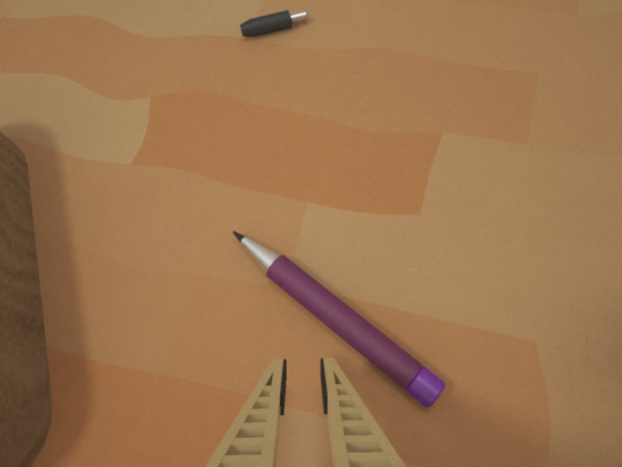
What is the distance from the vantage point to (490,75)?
25.6cm

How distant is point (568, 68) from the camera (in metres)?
0.253

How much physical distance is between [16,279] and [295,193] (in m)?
0.139

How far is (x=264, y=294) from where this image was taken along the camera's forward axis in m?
0.215

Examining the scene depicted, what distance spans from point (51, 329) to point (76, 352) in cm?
1.9

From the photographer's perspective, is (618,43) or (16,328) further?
(618,43)

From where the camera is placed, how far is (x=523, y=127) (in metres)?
0.240

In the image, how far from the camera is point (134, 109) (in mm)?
268

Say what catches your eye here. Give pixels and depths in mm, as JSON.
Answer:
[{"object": "plug", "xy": [271, 23], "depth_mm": 275}, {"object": "marker", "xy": [348, 324], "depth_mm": 192}]

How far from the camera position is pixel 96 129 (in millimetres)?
264

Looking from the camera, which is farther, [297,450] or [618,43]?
[618,43]

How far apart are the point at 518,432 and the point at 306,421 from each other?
0.285ft

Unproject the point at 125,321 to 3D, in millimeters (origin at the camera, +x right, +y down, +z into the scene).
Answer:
(-89, 42, 215)

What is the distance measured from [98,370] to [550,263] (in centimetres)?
21.6

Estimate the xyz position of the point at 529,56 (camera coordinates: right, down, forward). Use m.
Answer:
(0.126, -0.102, 0.259)

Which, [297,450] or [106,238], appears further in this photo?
[106,238]

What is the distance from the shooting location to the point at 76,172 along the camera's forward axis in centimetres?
25.3

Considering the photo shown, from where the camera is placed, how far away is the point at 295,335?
0.205m
